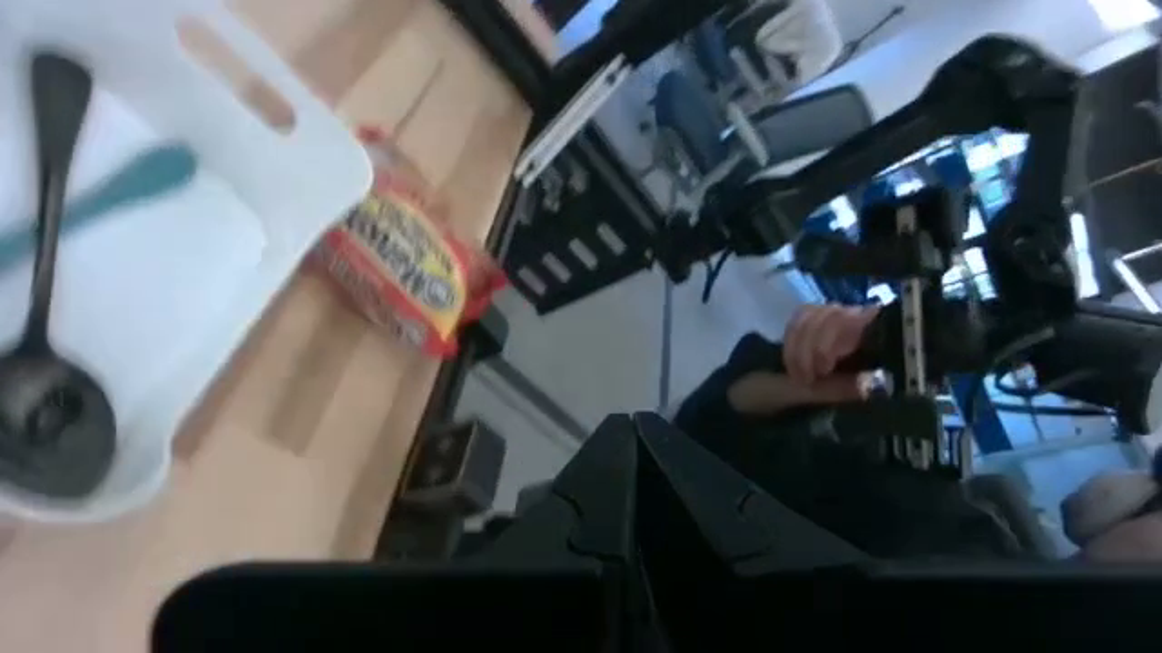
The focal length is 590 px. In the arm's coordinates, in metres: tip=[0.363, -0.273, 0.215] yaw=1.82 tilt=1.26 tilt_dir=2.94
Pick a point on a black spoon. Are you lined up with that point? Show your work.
Black spoon: pixel (59, 425)
Spot straight below the gripper: (124, 617)
Error right in the image: about -0.053 m
Error up in the image: about 0.046 m
Image right, in the arm's axes = (cos(yaw), sin(yaw)) = (cos(1.82), sin(1.82)) = (-0.247, 0.969)
Image up, in the arm's axes = (-sin(yaw), cos(yaw)) = (-0.969, -0.247)
Move = error right * image right + error up * image up = -0.053 * (-0.247, 0.969) + 0.046 * (-0.969, -0.247) = (-0.031, -0.063) m
Goal = tip + move = (0.363, -0.273) + (-0.031, -0.063) = (0.332, -0.336) m
Length of the move = sqrt((-0.031)^2 + (-0.063)^2) = 0.070 m
Lined up (within 0.02 m)? 0.070 >= 0.02, so no
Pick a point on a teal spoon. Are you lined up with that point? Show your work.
Teal spoon: pixel (158, 171)
Spot straight below the gripper: (124, 617)
Error right in the image: about -0.073 m (as if seen from straight overhead; perspective puts the point's pixel right of the landing spot)
Error up in the image: about 0.181 m
Image right, in the arm's axes = (cos(yaw), sin(yaw)) = (cos(1.82), sin(1.82)) = (-0.247, 0.969)
Image up, in the arm's axes = (-sin(yaw), cos(yaw)) = (-0.969, -0.247)
Move = error right * image right + error up * image up = -0.073 * (-0.247, 0.969) + 0.181 * (-0.969, -0.247) = (-0.157, -0.115) m
Goal = tip + move = (0.363, -0.273) + (-0.157, -0.115) = (0.206, -0.388) m
Length of the move = sqrt((-0.157)^2 + (-0.115)^2) = 0.195 m
Lined up (within 0.02 m)? 0.195 >= 0.02, so no
